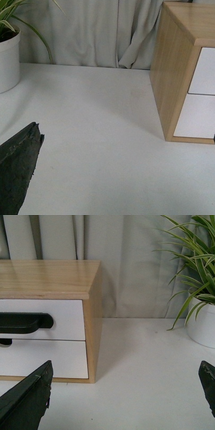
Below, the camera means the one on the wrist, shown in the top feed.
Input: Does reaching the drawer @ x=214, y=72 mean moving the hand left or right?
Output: Right.
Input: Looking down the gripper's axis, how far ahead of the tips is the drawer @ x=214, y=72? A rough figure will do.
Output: Approximately 21 centimetres.
